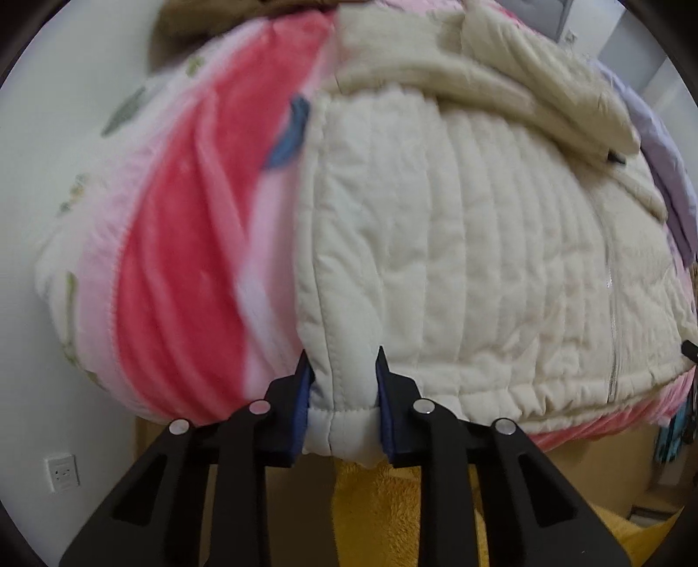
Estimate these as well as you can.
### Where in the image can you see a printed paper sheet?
not visible

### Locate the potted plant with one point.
can't see any potted plant

